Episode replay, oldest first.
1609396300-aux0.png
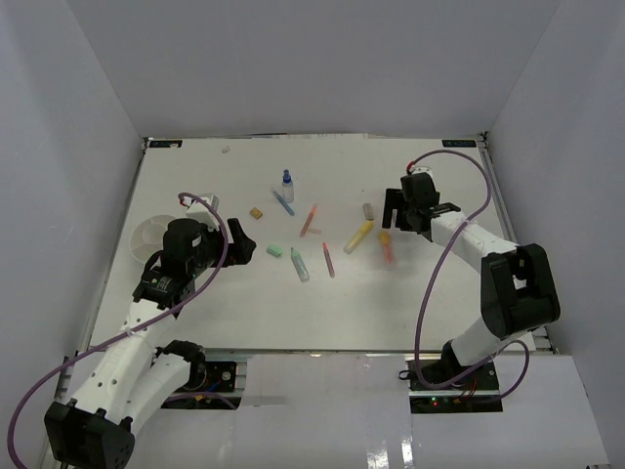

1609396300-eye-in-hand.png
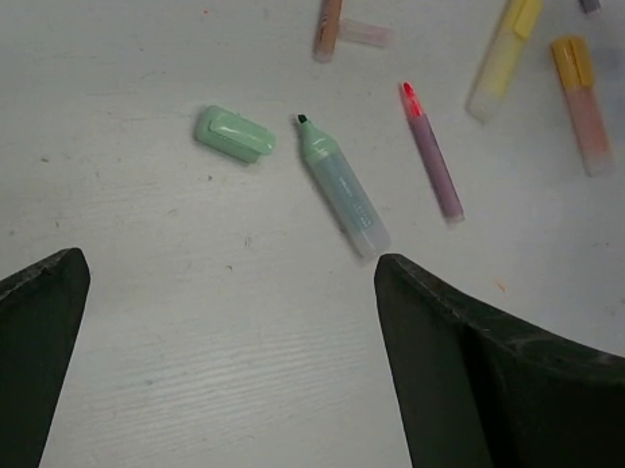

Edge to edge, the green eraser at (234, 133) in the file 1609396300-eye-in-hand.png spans 1.0 inches.
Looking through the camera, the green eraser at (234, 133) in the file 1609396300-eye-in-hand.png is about 12.4 inches away.
